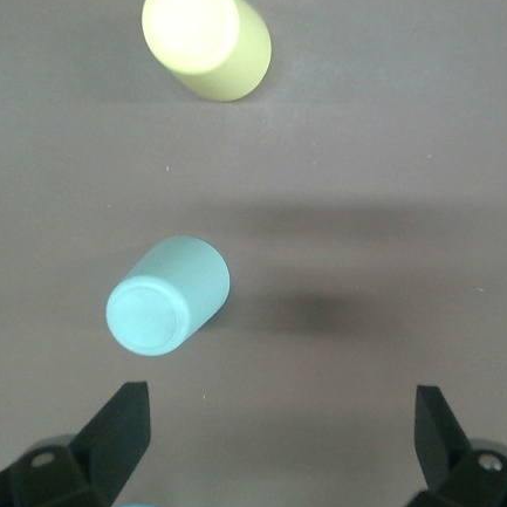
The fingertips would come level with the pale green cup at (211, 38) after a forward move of 116 mm.
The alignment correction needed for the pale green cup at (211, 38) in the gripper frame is 49 mm to the left and 159 mm up.
